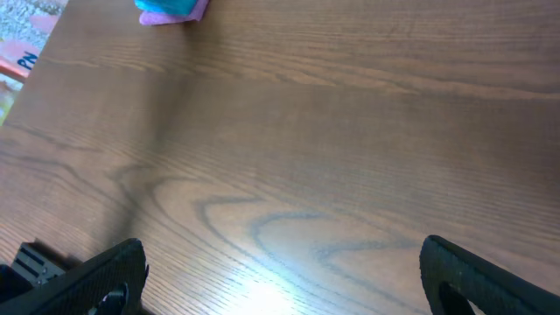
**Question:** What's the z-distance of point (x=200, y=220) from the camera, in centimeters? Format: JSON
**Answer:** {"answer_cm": 41.7}

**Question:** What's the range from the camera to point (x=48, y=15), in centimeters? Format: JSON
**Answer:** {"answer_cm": 99.8}

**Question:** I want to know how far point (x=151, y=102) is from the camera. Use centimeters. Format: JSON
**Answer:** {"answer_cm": 53.5}

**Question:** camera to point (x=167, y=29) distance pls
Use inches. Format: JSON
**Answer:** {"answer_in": 23.1}

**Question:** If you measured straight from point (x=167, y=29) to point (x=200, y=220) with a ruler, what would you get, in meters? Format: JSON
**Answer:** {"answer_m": 0.412}

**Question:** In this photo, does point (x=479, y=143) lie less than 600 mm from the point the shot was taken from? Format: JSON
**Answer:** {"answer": true}

